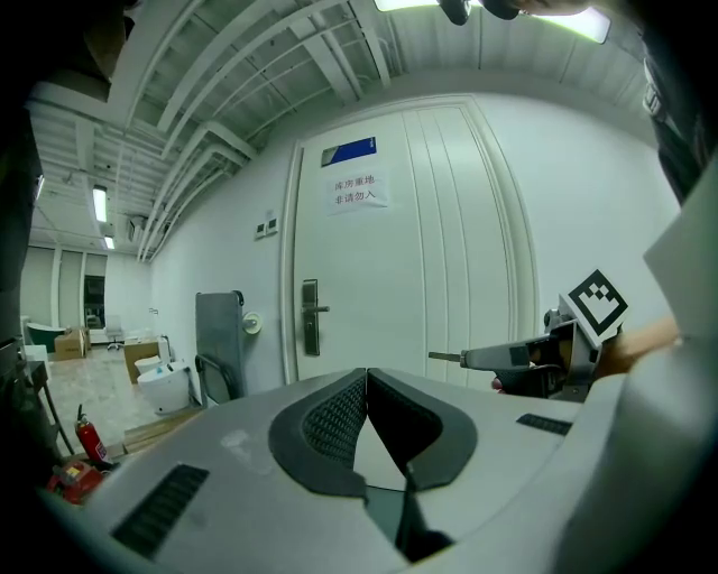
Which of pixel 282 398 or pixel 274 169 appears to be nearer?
pixel 282 398

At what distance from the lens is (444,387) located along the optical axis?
7.5cm

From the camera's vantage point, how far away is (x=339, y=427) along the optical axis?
2.82 inches

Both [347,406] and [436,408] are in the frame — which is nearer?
[436,408]

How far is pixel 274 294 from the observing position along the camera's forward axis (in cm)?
85.0

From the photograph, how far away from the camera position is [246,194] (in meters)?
1.044

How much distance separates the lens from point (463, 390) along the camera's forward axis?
7.0 cm

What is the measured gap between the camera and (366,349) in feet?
2.079

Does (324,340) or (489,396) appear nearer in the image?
(489,396)

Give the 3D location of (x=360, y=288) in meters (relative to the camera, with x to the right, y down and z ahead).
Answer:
(-0.006, 0.007, 0.655)

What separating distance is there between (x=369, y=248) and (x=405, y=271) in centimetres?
16.8

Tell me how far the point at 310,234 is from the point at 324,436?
784 mm

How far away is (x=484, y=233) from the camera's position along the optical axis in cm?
51.4

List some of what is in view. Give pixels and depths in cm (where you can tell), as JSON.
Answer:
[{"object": "key", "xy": [445, 357]}, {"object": "lock", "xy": [311, 317], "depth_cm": 70.6}]

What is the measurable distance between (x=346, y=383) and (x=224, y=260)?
1450 mm

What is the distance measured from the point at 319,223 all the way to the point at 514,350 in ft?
2.565

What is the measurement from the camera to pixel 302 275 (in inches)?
29.38

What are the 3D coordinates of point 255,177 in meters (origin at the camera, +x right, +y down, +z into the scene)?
(-0.811, -0.831, 1.028)
